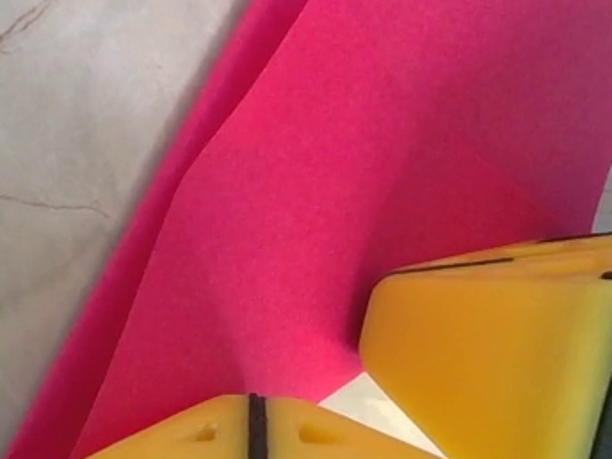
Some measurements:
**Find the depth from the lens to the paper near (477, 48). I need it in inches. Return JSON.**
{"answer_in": 4.7}

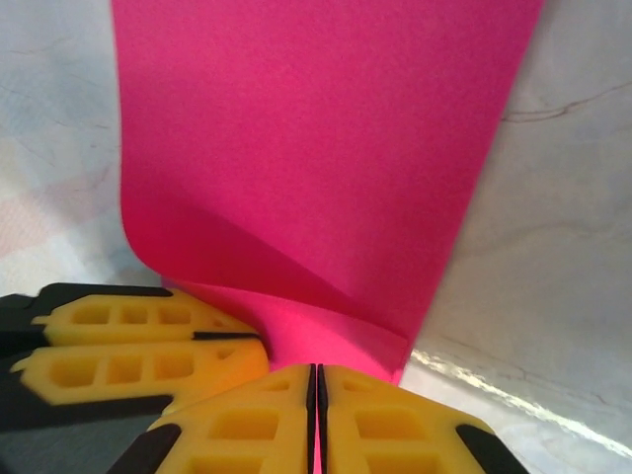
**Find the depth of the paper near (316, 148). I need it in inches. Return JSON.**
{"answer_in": 3.2}

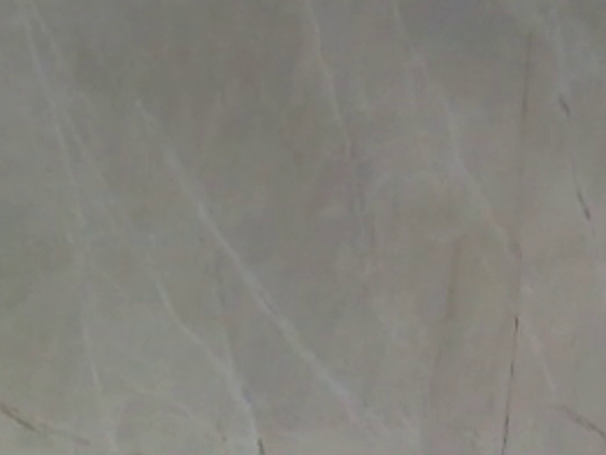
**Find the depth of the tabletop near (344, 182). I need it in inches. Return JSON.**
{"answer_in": 5.3}

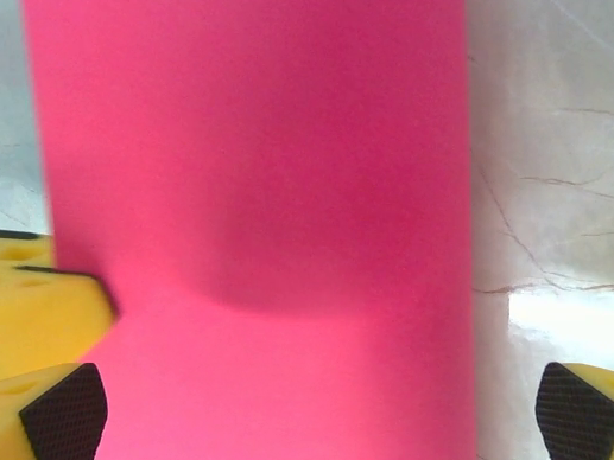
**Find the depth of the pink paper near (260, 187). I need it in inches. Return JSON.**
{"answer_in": 4.7}

